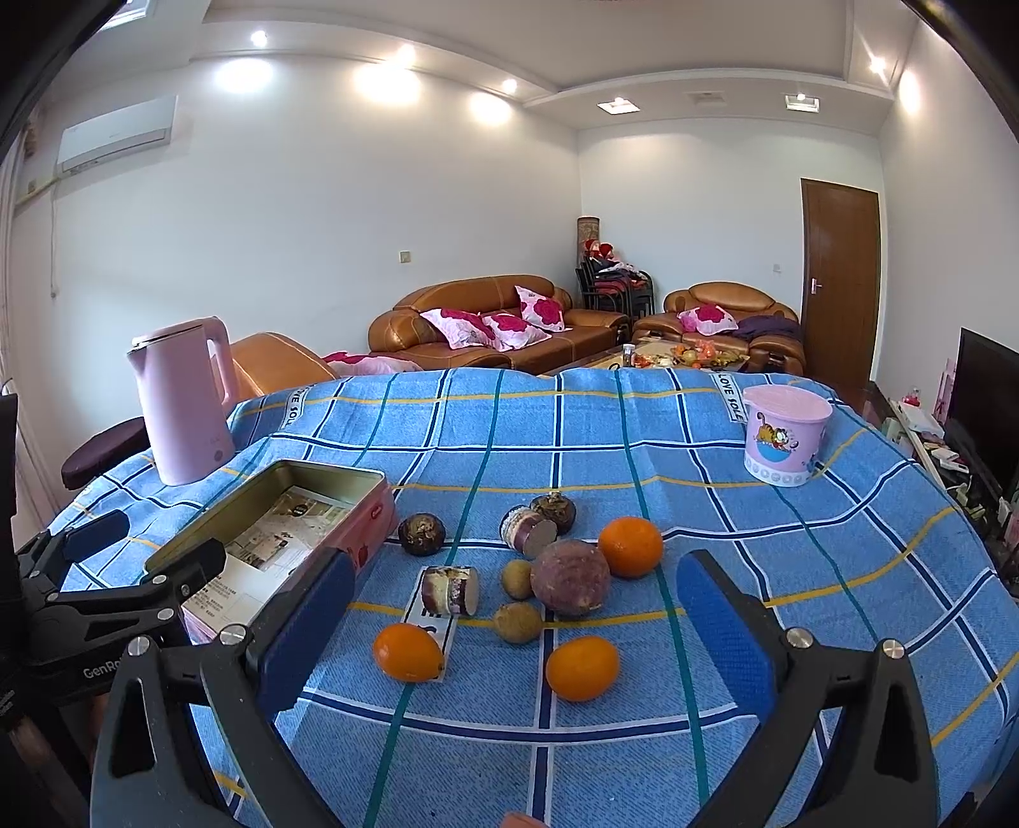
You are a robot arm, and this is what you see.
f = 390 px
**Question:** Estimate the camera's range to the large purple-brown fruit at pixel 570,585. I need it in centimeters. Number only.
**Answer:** 21.2

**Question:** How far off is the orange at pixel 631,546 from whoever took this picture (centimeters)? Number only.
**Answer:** 24.9

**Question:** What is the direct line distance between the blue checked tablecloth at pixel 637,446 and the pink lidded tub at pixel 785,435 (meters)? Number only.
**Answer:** 0.166

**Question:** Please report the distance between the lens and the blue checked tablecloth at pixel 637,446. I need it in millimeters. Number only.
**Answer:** 422

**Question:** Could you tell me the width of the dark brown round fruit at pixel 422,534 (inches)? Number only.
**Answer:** 1.5

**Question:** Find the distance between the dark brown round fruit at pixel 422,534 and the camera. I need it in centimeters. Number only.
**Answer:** 28.9

